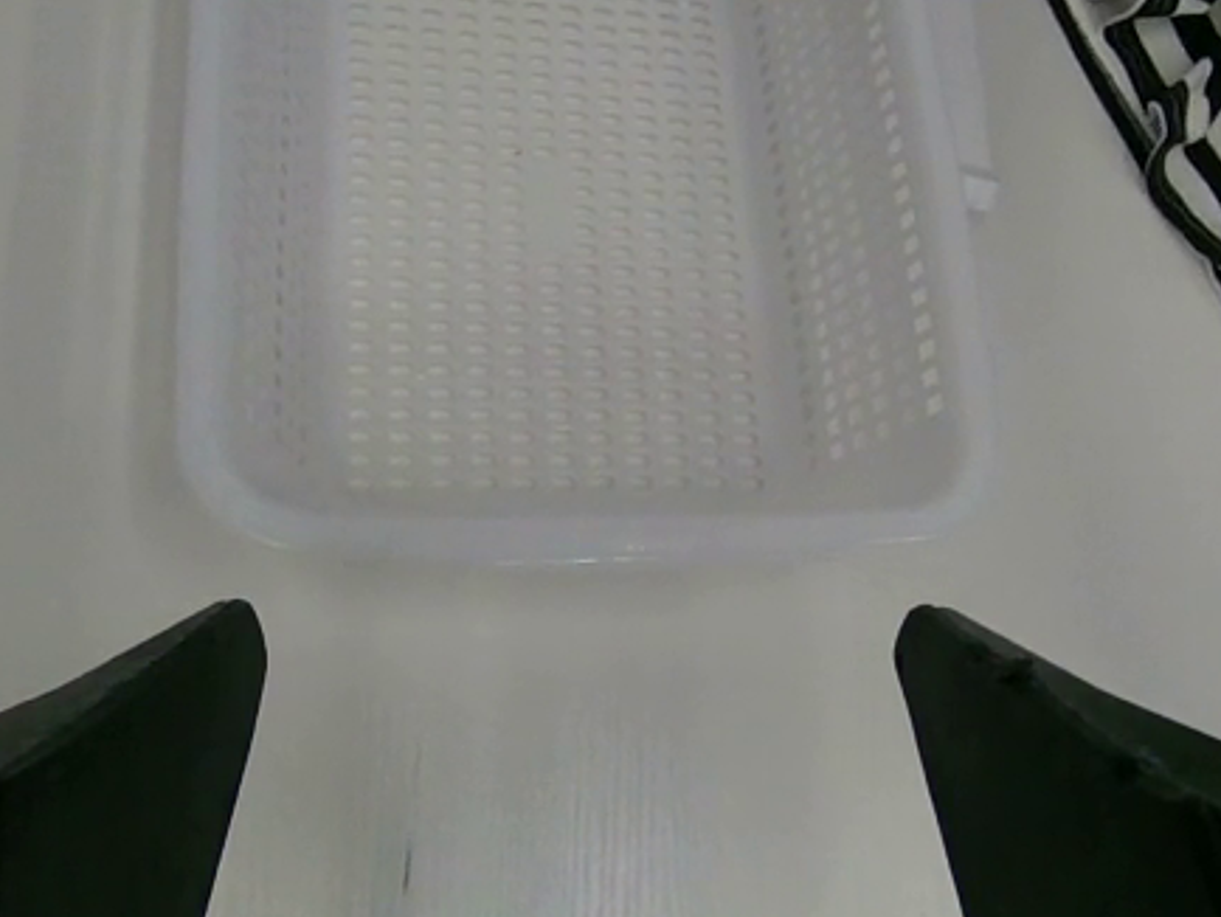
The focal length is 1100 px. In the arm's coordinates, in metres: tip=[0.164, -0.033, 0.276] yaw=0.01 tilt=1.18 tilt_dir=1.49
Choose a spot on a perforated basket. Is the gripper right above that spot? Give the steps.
Perforated basket: at (578, 530)
Going straight down, the gripper lands at: (440, 752)
Offset right in the image ≈ 0.031 m
Offset up in the image ≈ 0.060 m
Image right, in the arm's axes = (cos(yaw), sin(yaw)) = (cos(0.01), sin(0.01)) = (1.000, 0.010)
Image up, in the arm's axes = (-sin(yaw), cos(yaw)) = (-0.010, 1.000)
Move = offset right × image right + offset up × image up = 0.031 × (1.000, 0.010) + 0.060 × (-0.010, 1.000) = (0.030, 0.060) m
Target = tip + move = (0.164, -0.033) + (0.030, 0.060) = (0.194, 0.027) m
Length of the move = √(0.030² + 0.060²) = 0.067 m
Lined up (within 0.02 m)? 0.067 ≥ 0.02, so no
